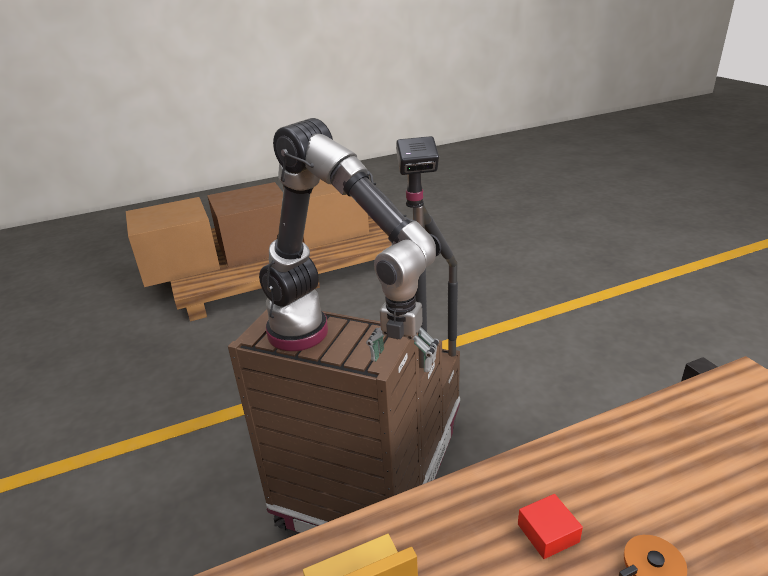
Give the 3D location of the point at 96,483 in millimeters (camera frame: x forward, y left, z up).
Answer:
(2353, 1185, -806)

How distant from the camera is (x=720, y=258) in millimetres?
3626

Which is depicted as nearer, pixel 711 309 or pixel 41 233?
pixel 711 309

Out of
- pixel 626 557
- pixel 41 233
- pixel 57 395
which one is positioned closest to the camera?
pixel 626 557

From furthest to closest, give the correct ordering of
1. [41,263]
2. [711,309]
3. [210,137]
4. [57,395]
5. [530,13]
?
1. [530,13]
2. [210,137]
3. [41,263]
4. [711,309]
5. [57,395]

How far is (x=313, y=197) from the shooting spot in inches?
140.47

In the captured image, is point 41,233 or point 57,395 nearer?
point 57,395

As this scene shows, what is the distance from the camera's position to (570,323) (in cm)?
312.7

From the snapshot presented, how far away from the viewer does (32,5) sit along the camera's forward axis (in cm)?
408.5

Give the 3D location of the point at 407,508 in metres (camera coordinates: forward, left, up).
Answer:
(1.250, -0.051, -0.483)

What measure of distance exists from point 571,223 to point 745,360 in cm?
269.1

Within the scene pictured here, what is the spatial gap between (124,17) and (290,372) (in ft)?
12.930

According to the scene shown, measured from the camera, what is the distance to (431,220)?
1694mm

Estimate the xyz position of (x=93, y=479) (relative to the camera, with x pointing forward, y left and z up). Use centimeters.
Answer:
(237.2, 120.7, -79.6)

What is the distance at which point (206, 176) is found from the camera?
5130 mm

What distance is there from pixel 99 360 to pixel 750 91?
782.2 centimetres

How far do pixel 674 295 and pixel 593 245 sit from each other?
712mm

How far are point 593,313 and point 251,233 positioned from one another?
6.791ft

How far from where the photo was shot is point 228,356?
9.975ft

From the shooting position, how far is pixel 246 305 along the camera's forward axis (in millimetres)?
3467

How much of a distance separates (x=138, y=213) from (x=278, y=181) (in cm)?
192.7

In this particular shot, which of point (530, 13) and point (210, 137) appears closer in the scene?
point (210, 137)

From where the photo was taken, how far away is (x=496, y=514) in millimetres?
1225
